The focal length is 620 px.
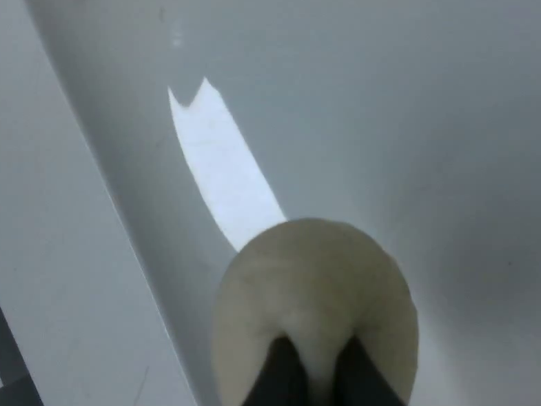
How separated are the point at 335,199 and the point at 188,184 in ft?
0.187

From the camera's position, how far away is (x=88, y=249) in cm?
25.6

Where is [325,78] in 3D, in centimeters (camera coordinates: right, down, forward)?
(1.6, -3.7, 18.7)

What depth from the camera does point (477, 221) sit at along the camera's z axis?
0.166 m

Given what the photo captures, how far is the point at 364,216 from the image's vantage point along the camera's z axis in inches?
7.18

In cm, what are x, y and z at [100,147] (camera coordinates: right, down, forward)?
(-6.5, -2.1, 24.4)

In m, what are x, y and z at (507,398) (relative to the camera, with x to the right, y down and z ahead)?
(0.063, 0.052, 0.163)

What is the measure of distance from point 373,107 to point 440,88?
2.0 centimetres

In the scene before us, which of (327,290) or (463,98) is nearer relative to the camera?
(327,290)

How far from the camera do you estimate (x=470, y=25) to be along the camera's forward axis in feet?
0.539

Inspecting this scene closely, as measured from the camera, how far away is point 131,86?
0.752 feet

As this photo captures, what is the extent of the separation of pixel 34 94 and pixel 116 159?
5.9cm

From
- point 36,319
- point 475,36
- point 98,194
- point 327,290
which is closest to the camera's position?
point 327,290

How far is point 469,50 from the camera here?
6.48 inches

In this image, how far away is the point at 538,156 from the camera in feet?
0.515

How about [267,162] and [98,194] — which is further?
[98,194]

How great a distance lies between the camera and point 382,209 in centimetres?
18.0

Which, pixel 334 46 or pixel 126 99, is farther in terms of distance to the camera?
pixel 126 99

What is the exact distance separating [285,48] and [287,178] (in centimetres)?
4.0

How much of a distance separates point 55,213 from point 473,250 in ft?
0.575

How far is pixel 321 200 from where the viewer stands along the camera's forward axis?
0.190 metres

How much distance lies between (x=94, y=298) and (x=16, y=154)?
74 mm

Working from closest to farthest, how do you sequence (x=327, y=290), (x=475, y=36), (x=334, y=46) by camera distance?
(x=327, y=290) → (x=475, y=36) → (x=334, y=46)
